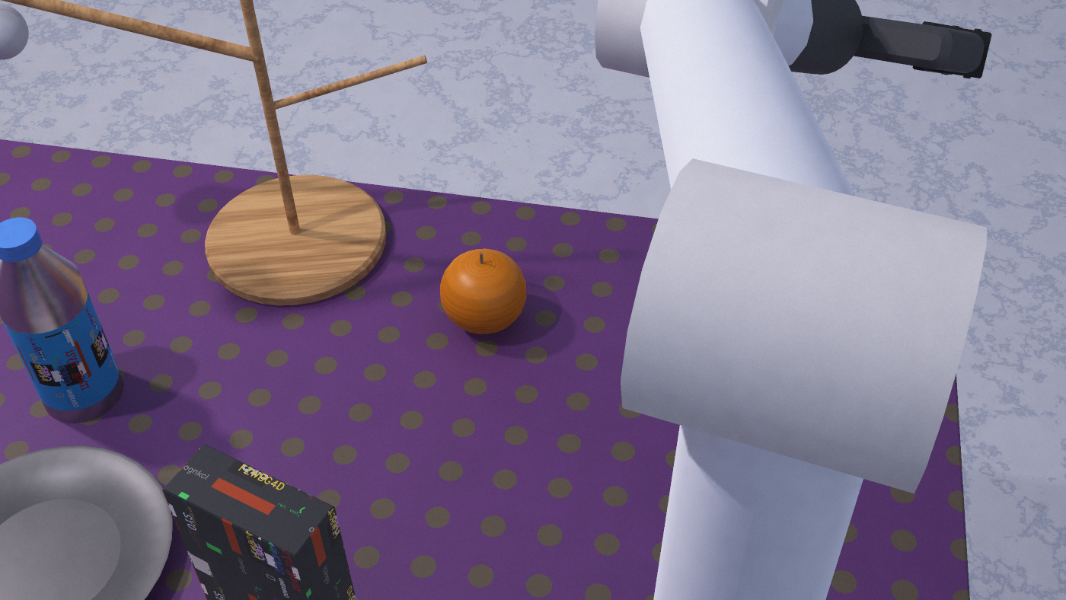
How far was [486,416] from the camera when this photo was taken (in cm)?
91.5

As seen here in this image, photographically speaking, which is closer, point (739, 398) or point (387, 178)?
point (739, 398)

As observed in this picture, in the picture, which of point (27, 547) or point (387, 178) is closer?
point (27, 547)

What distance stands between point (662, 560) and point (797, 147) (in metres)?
0.15

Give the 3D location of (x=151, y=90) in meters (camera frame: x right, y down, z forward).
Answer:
(-0.706, -0.387, 2.251)

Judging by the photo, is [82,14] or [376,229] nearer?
[82,14]

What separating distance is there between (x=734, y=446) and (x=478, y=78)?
1968 mm

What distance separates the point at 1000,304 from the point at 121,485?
4.664 ft

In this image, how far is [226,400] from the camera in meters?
0.93

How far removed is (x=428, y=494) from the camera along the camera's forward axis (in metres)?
0.87

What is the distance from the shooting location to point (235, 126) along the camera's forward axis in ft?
7.14

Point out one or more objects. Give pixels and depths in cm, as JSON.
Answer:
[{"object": "bottle", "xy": [55, 327], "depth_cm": 84.3}]

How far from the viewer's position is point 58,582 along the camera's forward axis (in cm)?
81.6

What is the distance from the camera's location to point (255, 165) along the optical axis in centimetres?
210.1

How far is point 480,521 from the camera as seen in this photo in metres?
0.85

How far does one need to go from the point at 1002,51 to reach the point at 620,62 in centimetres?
189.4

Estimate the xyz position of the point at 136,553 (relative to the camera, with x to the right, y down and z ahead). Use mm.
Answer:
(-269, 172, 824)

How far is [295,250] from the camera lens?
1.02 metres
